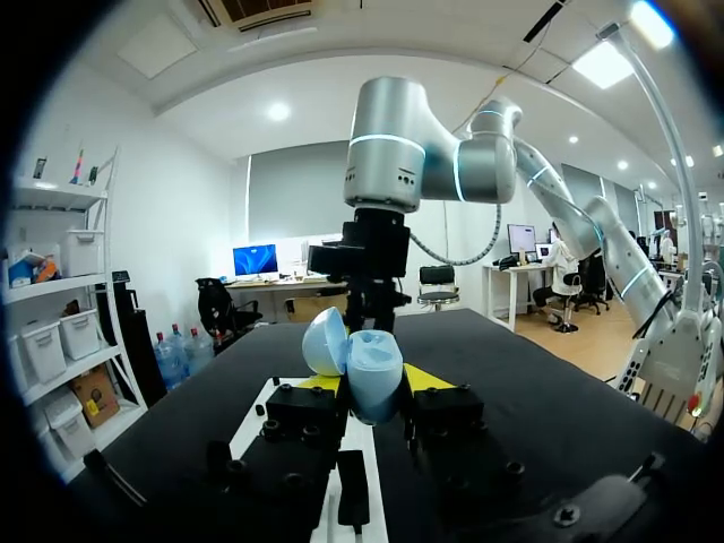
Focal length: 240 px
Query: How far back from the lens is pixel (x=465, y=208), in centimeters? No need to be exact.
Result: 275 centimeters, roughly.
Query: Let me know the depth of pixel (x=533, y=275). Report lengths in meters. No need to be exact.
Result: Its depth is about 2.83 meters.
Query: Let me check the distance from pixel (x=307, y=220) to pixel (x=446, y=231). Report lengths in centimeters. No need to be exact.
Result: Approximately 174 centimeters.
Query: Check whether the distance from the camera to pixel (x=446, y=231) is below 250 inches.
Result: Yes.
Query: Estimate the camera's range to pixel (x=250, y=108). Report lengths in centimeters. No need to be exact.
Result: Maybe 168 centimeters.
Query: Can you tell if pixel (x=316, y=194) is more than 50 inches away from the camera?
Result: Yes.
